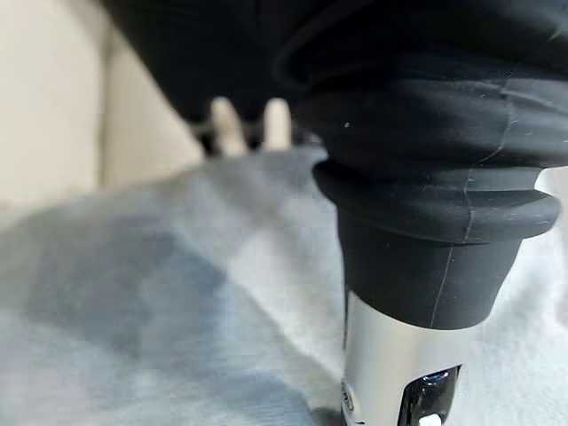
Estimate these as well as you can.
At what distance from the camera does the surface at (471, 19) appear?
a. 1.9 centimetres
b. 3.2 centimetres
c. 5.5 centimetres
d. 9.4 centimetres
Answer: c.
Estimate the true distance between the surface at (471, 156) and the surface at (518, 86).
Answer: 1.9 centimetres.
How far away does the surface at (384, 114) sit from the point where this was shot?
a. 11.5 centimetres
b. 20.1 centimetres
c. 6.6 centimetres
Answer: c.
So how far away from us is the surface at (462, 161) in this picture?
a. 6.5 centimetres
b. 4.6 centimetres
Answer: a.
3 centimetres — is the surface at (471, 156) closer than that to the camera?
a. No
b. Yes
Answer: a.
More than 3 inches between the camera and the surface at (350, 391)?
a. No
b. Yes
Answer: b.
